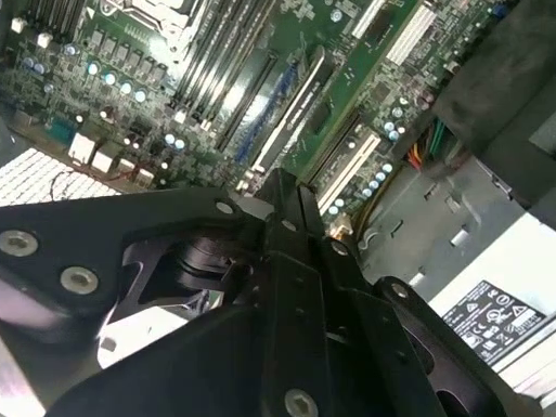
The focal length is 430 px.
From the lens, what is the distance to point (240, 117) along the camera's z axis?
35.0 cm

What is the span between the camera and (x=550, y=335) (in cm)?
26.1

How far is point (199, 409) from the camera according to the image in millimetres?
64

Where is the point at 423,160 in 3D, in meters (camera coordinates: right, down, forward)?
(0.105, -0.034, 0.317)

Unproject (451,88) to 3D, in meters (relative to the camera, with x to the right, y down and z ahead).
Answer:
(0.121, -0.084, 0.305)

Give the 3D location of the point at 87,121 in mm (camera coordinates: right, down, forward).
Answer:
(-160, -73, 355)

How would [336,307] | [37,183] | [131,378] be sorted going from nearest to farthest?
[131,378]
[336,307]
[37,183]

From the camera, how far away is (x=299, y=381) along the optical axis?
6.9 centimetres

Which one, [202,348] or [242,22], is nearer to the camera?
[202,348]

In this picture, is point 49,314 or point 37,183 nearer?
point 49,314

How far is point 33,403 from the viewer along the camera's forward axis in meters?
0.063

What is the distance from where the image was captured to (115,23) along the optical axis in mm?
322

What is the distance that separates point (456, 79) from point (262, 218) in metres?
0.233

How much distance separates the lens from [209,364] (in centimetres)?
7.2

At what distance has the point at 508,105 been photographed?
0.239 metres

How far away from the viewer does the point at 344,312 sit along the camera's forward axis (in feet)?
0.338

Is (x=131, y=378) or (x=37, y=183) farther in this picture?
(x=37, y=183)

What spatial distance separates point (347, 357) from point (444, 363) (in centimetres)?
3.1

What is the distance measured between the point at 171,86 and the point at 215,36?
0.053 meters

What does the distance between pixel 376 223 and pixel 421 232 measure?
0.067 meters

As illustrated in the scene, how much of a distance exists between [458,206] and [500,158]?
0.050m

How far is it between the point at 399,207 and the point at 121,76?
0.245m

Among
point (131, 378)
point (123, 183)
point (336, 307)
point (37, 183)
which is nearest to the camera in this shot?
point (131, 378)
